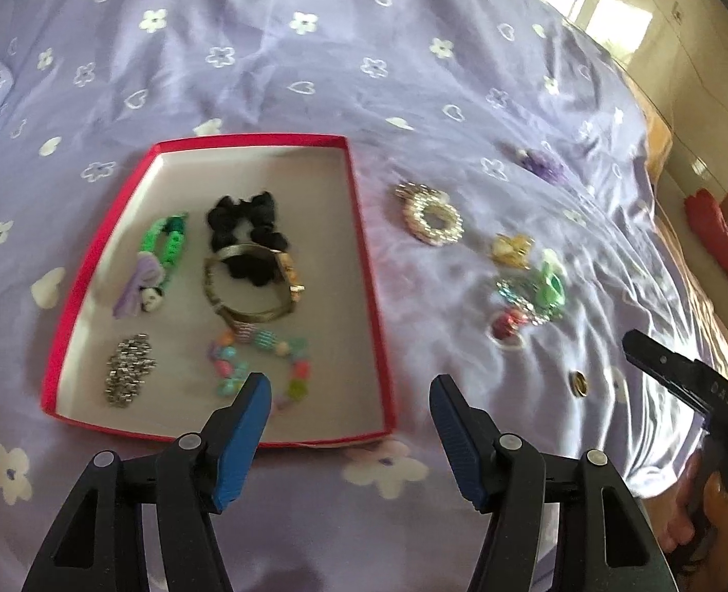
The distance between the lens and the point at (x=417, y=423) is 6.9 inches.
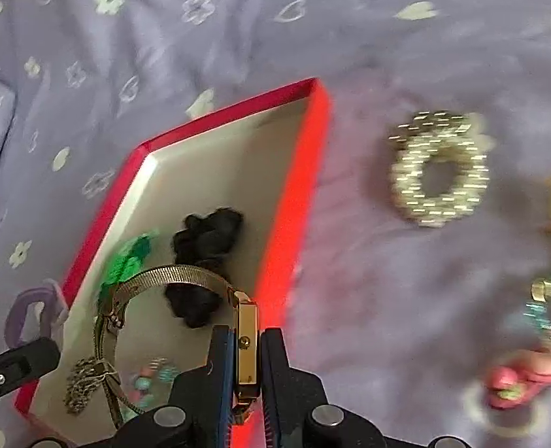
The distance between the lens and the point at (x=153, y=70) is 18.6 inches.
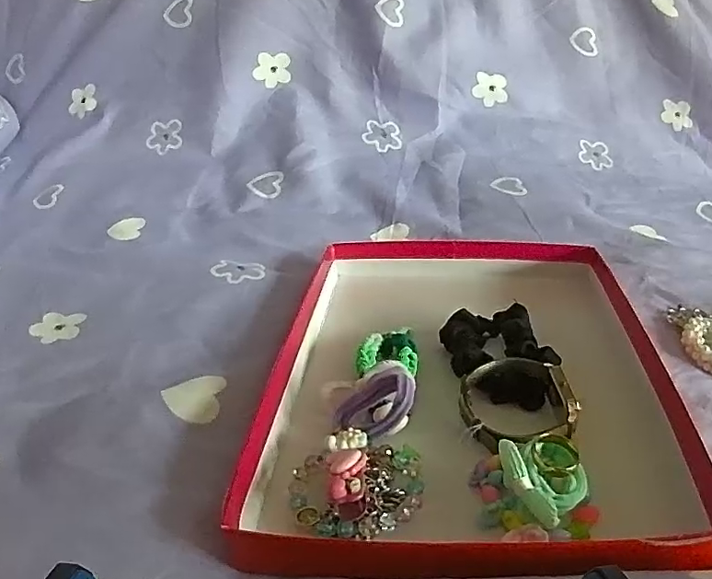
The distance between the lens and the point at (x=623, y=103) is 24.4 inches.
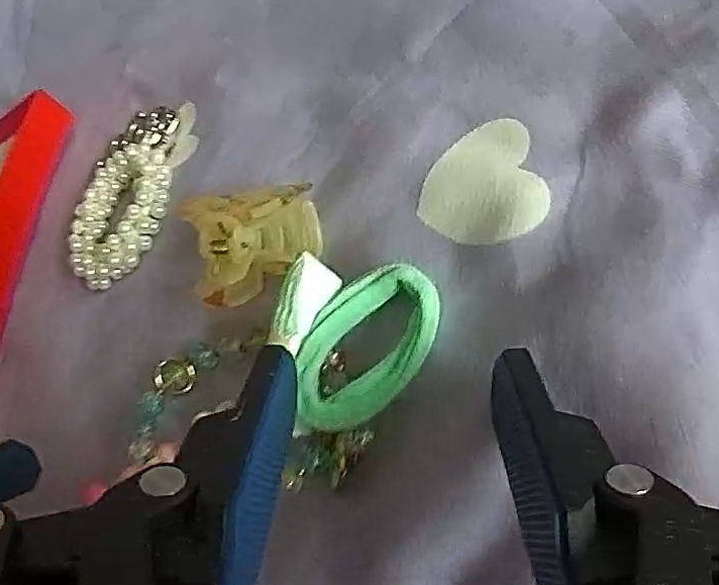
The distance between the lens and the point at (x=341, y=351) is 6.2 inches.
